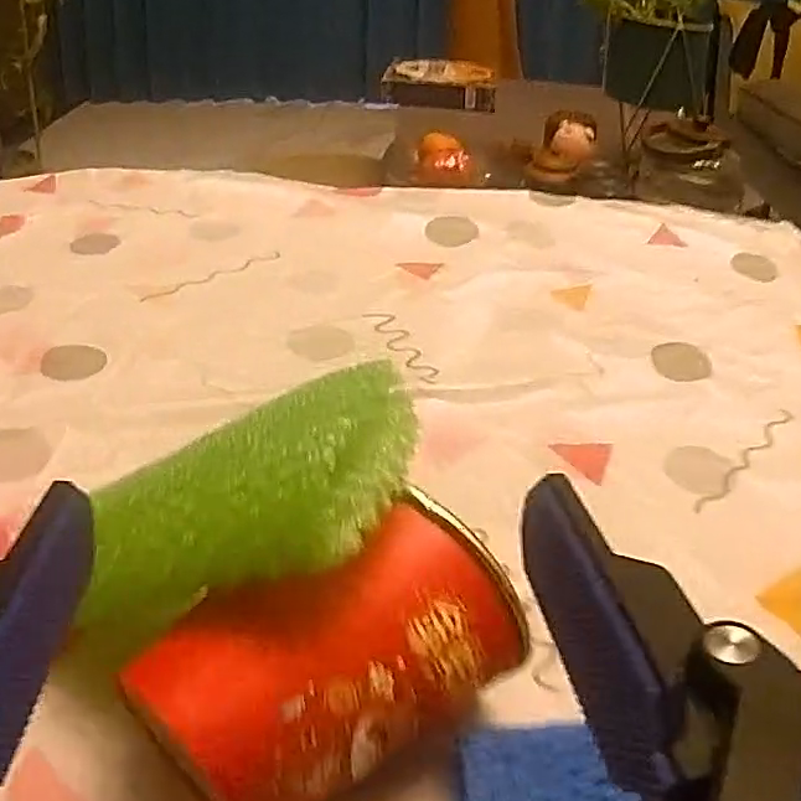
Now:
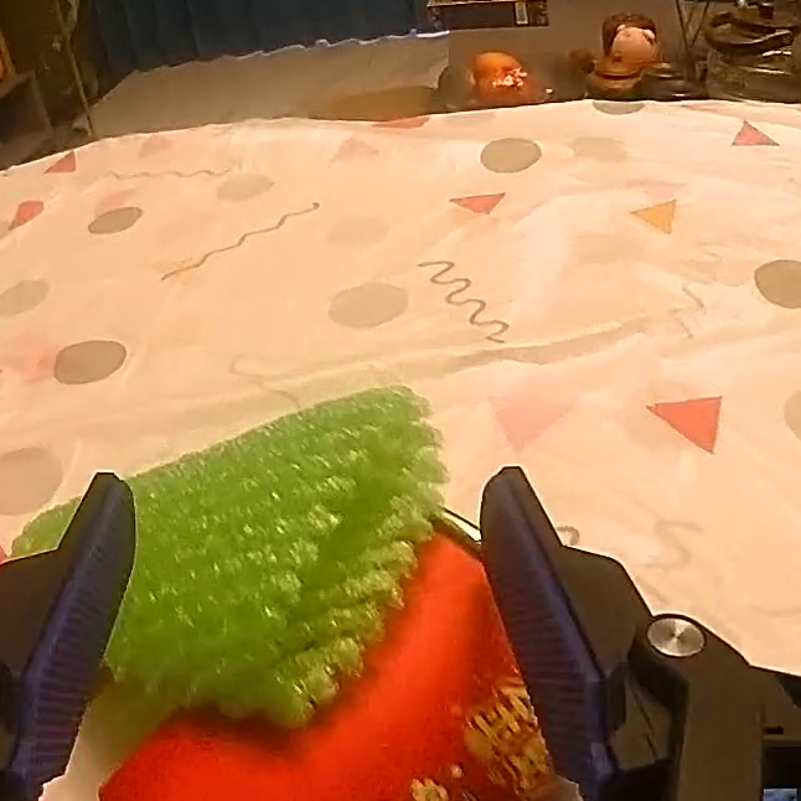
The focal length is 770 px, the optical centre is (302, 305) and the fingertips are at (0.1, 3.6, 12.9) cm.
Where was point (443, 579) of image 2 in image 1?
[401, 532]
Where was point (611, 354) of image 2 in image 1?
[523, 402]
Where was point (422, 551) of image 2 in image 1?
[385, 511]
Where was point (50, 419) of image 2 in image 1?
[38, 407]
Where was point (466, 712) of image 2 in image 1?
[411, 620]
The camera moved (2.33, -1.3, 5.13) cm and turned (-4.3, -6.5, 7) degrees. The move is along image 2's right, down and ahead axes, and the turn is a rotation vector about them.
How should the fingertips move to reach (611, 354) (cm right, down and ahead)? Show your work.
Match in image 1: (523, 402)
Lens distortion: large, but it mostly cancels out here
Corrected for the turn = (523, 402) rotated by (4.3, 6.5, -7) degrees = (627, 313)
Parallax in y = 313 - 354 = -41 px
Pixels from centre = 313 - 305 = 8 px
Depth = (focal length · move down - pixels from centre · move ahead) / parallax = (770 · (-1.3) - 8 · 5.13) / (-41) = (-1001 - 41.04) / (-41) = -1042.04 / (-41) = 25.4 cm
Right of the camera ≈ 10.8 cm
Down from the camera ≈ 1.7 cm
Offset = (right, down, depth) - fingertips = (10.8, 1.7, 25.4) - (0.1, 3.6, 12.9) = (10.7, -1.9, 12.5) cm
Would closing now pinch that exact spot? no
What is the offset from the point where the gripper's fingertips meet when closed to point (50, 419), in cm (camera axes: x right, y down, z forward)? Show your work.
Match in image 1: (38, 407)
Lens distortion: small
Corrected for the turn = (38, 407) rotated by (4.3, 6.5, -7) degrees = (144, 371)
Parallax in x = 144 - 50 = 94 px
Pixels from centre = 144 - 302 = -158 px
Depth = (focal length · move right - pixels from centre · move ahead) / parallax = (770 · 2.33 - (-158) · 5.13) / 94 = (1794.1 - (-810.54)) / 94 = 2604.64 / 94 = 27.7 cm
Right of the camera ≈ -9.5 cm
Down from the camera ≈ 4.3 cm
Offset = (right, down, depth) - fingertips = (-9.5, 4.3, 27.7) - (0.1, 3.6, 12.9) = (-9.6, 0.7, 14.8) cm
Would closing now pinch that exact spot? no
